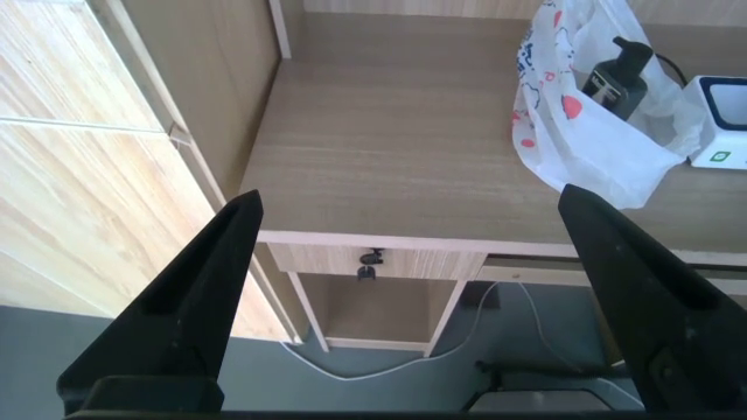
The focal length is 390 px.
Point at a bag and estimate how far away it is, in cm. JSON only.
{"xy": [590, 105], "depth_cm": 41.0}
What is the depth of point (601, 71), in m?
0.46
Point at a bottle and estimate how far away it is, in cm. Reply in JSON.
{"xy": [613, 78], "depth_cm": 45.0}
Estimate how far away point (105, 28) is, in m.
0.28
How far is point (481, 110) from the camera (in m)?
0.56
